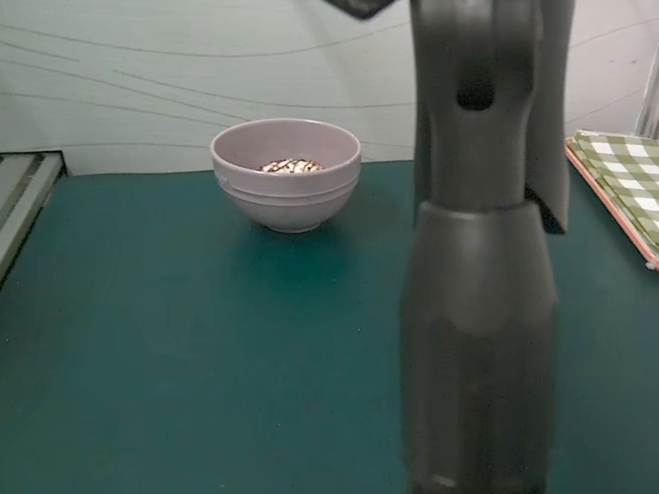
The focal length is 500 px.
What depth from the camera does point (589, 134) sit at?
24.45 inches

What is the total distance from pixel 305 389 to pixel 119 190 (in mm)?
303

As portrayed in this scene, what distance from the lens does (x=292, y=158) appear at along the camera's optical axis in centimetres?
50.2

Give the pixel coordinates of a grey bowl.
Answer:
(285, 172)

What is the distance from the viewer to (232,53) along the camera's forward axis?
0.54m

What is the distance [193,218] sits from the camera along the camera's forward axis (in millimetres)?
484

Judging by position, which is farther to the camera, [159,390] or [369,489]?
[159,390]

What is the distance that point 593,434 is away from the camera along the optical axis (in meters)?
0.27

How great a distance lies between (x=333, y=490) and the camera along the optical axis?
0.26 meters

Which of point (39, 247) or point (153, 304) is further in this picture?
point (39, 247)

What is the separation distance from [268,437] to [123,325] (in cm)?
13.4

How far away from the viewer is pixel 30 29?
0.52 m

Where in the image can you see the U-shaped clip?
(550, 74)

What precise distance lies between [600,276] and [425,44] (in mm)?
406

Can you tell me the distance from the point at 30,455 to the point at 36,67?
36.1cm

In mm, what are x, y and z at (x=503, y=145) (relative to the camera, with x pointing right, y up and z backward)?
(23, 13, -63)

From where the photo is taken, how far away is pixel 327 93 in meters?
0.57

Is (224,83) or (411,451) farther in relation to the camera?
(224,83)

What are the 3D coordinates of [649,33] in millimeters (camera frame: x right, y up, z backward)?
(427, 270, -587)
